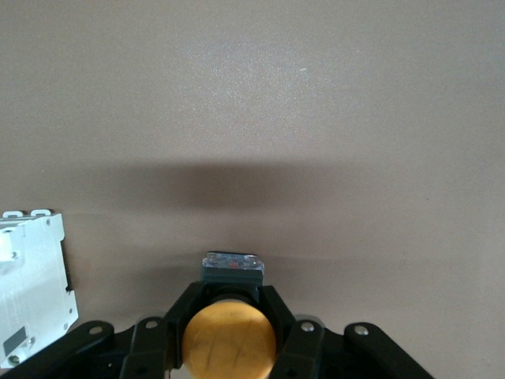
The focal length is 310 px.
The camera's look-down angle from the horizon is 81°.
